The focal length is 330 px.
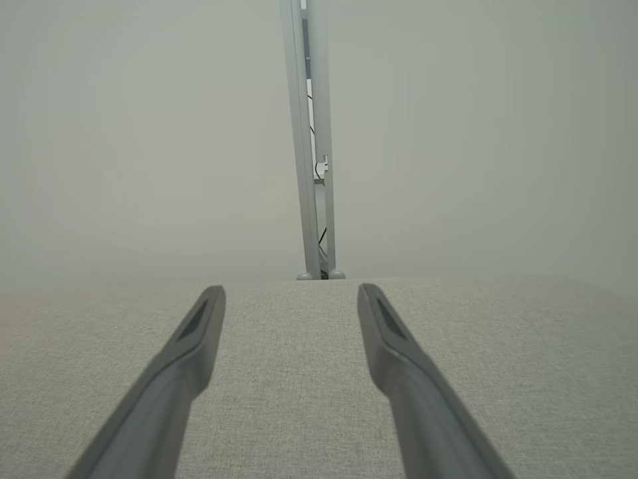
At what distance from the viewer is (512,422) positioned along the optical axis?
22.9 cm

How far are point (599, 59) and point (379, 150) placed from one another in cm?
38.7

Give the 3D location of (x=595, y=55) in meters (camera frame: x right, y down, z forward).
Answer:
(0.464, -0.309, 0.601)

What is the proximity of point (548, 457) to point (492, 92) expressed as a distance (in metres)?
0.60

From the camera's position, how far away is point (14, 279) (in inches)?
30.14

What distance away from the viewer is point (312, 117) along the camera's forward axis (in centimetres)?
66.6

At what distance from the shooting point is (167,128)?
25.66 inches

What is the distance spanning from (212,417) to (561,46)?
76.1 centimetres

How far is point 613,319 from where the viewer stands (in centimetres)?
34.9

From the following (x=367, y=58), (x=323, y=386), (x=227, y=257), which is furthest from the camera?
(x=227, y=257)

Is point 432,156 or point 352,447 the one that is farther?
point 432,156

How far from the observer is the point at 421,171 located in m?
0.68

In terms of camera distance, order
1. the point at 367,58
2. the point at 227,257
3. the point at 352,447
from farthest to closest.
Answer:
1. the point at 227,257
2. the point at 367,58
3. the point at 352,447

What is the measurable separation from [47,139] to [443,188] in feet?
2.72

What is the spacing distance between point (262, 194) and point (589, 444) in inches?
24.26

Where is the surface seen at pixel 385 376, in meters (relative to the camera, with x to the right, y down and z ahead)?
(0.016, 0.034, 0.080)

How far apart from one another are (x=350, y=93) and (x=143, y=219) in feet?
1.68

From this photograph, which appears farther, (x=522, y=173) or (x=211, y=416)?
(x=522, y=173)

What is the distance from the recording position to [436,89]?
0.63 meters

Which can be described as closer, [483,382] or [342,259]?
[483,382]

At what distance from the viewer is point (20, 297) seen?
0.48 meters

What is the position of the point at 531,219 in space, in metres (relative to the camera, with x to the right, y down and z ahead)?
(0.427, -0.040, 0.707)

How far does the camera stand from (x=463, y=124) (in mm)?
650
